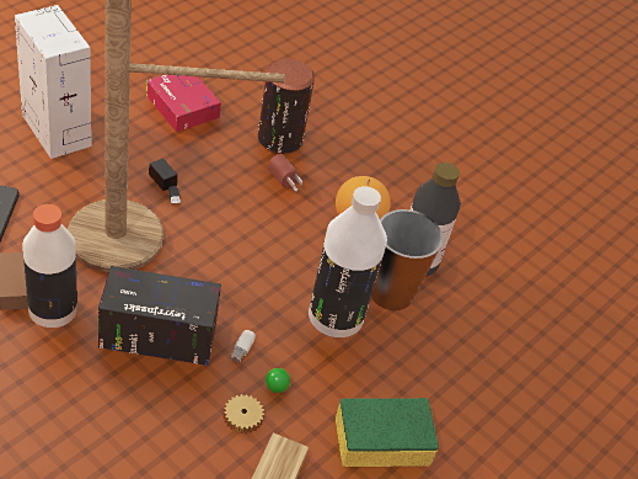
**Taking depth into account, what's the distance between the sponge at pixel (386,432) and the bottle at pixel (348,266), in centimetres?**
18.8

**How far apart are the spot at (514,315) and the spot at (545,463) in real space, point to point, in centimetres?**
21.3

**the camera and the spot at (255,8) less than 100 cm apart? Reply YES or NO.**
NO

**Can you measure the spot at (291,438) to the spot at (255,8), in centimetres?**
82.2

